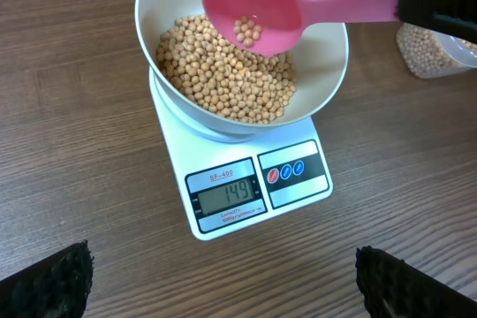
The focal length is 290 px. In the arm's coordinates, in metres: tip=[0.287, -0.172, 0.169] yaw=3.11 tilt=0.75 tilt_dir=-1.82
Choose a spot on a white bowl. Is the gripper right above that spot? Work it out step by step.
White bowl: pixel (321, 48)
Where the gripper would land: (191, 247)
Offset right in the picture ≈ 0.103 m
Offset up in the picture ≈ 0.174 m
Picture right, in the arm's axes = (cos(yaw), sin(yaw)) = (cos(3.11), sin(3.11)) = (-1.000, 0.032)
Picture up, in the arm's axes = (-sin(yaw), cos(yaw)) = (-0.032, -1.000)
Move = offset right * picture right + offset up * picture up = 0.103 * (-1.000, 0.032) + 0.174 * (-0.032, -1.000) = (-0.109, -0.171) m
Target = tip + move = (0.287, -0.172) + (-0.109, -0.171) = (0.178, -0.343) m
Distance to move = sqrt((-0.109)^2 + (-0.171)^2) = 0.203 m
Lined up (within 0.02 m)? 0.203 >= 0.02, so no
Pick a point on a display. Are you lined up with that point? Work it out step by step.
Display: pixel (233, 193)
Where the gripper would land: (191, 247)
Offset right in the picture ≈ 0.036 m
Offset up in the picture ≈ 0.049 m
Picture right, in the arm's axes = (cos(yaw), sin(yaw)) = (cos(3.11), sin(3.11)) = (-1.000, 0.032)
Picture up, in the arm's axes = (-sin(yaw), cos(yaw)) = (-0.032, -1.000)
Move = offset right * picture right + offset up * picture up = 0.036 * (-1.000, 0.032) + 0.049 * (-0.032, -1.000) = (-0.038, -0.048) m
Target = tip + move = (0.287, -0.172) + (-0.038, -0.048) = (0.249, -0.220) m
Distance to move = sqrt((-0.038)^2 + (-0.048)^2) = 0.061 m
Lined up (within 0.02 m)? 0.061 >= 0.02, so no
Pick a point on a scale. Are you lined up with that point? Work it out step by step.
Scale: pixel (249, 177)
Where the gripper would land: (191, 247)
Offset right in the picture ≈ 0.051 m
Offset up in the picture ≈ 0.065 m
Picture right, in the arm's axes = (cos(yaw), sin(yaw)) = (cos(3.11), sin(3.11)) = (-1.000, 0.032)
Picture up, in the arm's axes = (-sin(yaw), cos(yaw)) = (-0.032, -1.000)
Move = offset right * picture right + offset up * picture up = 0.051 * (-1.000, 0.032) + 0.065 * (-0.032, -1.000) = (-0.053, -0.063) m
Target = tip + move = (0.287, -0.172) + (-0.053, -0.063) = (0.234, -0.235) m
Distance to move = sqrt((-0.053)^2 + (-0.063)^2) = 0.082 m
Lined up (within 0.02 m)? 0.082 >= 0.02, so no
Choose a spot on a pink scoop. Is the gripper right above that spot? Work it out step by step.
Pink scoop: pixel (284, 17)
Where the gripper would land: (191, 247)
Offset right in the picture ≈ 0.046 m
Offset up in the picture ≈ 0.153 m
Picture right, in the arm's axes = (cos(yaw), sin(yaw)) = (cos(3.11), sin(3.11)) = (-1.000, 0.032)
Picture up, in the arm's axes = (-sin(yaw), cos(yaw)) = (-0.032, -1.000)
Move = offset right * picture right + offset up * picture up = 0.046 * (-1.000, 0.032) + 0.153 * (-0.032, -1.000) = (-0.051, -0.152) m
Target = tip + move = (0.287, -0.172) + (-0.051, -0.152) = (0.236, -0.324) m
Distance to move = sqrt((-0.051)^2 + (-0.152)^2) = 0.160 m
Lined up (within 0.02 m)? 0.160 >= 0.02, so no
